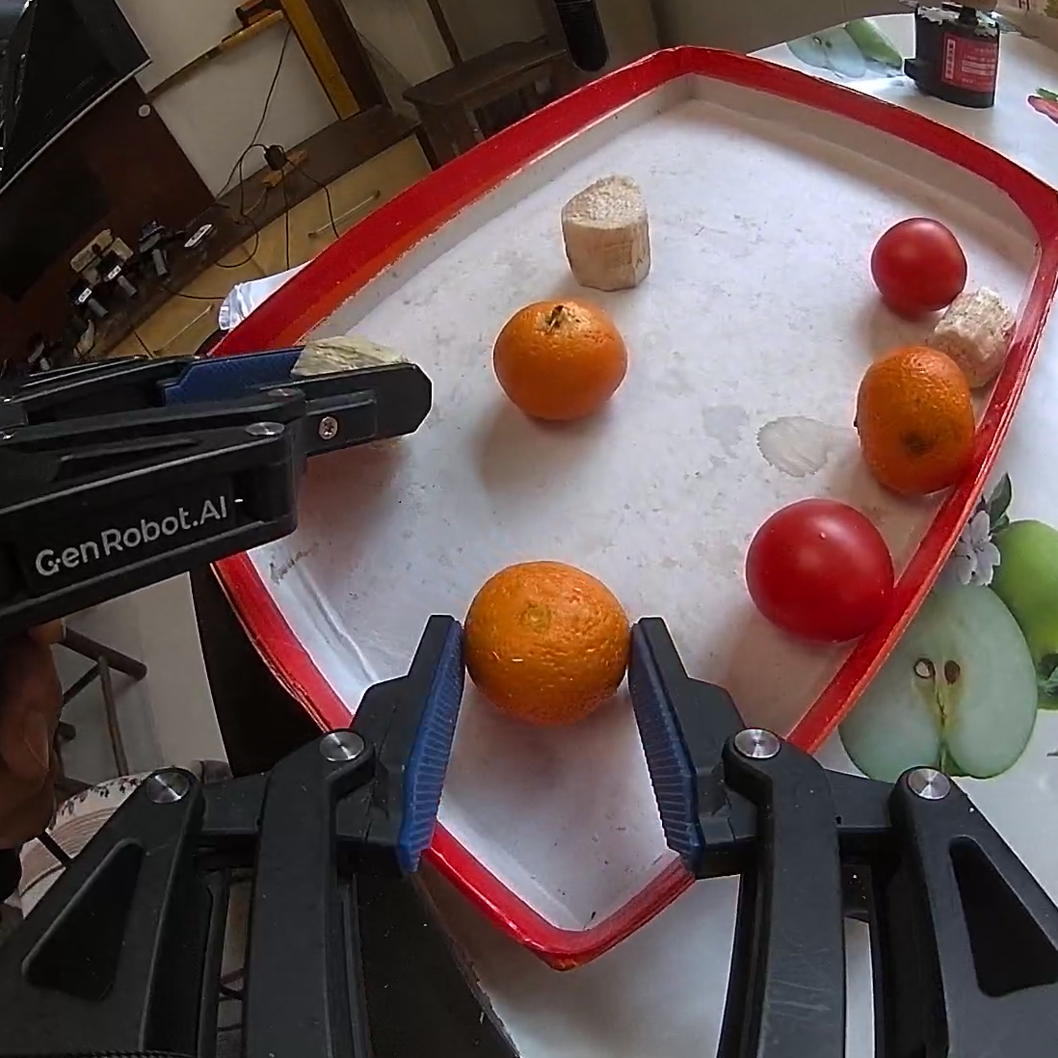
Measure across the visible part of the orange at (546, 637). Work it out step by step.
True size ≈ 3.4 cm
Opposite edges: (546, 562), (546, 724)
Size in the image = 724 - 562 = 162 px
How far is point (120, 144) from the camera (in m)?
1.29
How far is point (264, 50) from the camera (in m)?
1.36
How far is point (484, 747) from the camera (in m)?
0.13
